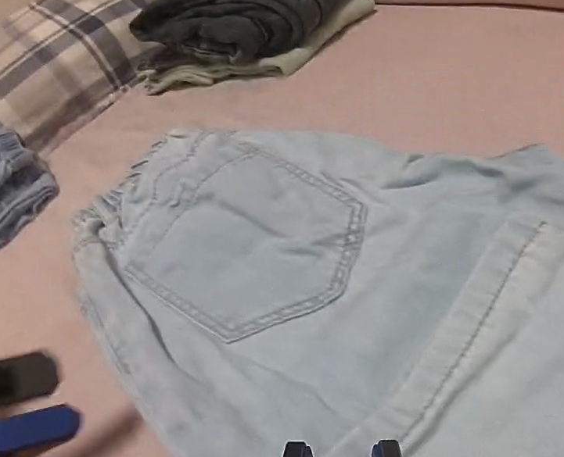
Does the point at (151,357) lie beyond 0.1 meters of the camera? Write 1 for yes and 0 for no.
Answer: 1
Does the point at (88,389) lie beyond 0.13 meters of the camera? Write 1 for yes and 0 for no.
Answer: 1
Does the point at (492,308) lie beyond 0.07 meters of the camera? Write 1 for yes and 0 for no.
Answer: 1
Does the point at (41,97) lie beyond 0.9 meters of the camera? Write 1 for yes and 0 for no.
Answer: 0
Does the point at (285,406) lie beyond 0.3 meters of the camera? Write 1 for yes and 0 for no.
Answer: 0
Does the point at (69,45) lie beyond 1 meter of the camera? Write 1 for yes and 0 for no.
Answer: 0
